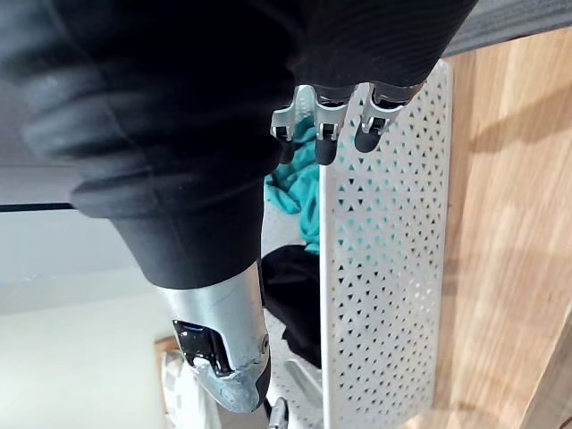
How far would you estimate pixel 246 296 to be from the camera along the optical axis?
61mm

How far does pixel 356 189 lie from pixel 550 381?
0.640 feet

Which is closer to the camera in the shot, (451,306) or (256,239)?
(256,239)

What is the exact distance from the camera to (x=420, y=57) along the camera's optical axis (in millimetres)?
75

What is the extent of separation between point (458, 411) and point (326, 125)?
0.29 metres

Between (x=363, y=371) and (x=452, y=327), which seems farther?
(x=452, y=327)

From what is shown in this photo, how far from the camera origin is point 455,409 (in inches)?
10.09

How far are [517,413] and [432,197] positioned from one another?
0.18 m

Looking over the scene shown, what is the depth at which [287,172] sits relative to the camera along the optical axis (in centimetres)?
38.4

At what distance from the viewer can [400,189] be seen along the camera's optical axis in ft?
0.65

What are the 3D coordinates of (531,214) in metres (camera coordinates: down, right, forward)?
(-0.006, 0.176, 0.187)

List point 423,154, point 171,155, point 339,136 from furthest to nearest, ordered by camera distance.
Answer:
point 423,154, point 339,136, point 171,155

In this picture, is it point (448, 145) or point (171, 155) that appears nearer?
point (171, 155)

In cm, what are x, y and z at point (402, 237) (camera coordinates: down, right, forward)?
(1.0, 9.3, 20.3)

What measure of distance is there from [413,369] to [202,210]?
0.836ft

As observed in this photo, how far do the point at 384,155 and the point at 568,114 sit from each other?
0.11 m

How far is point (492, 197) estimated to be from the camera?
21.0 cm

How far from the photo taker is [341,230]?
175 mm

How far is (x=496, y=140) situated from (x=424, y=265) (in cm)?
10.8

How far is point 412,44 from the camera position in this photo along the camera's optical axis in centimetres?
6.8

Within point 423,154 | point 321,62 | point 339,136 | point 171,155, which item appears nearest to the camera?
point 171,155

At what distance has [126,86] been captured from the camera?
3.8cm

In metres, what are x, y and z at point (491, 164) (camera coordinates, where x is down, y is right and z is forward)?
(-0.045, 0.163, 0.208)
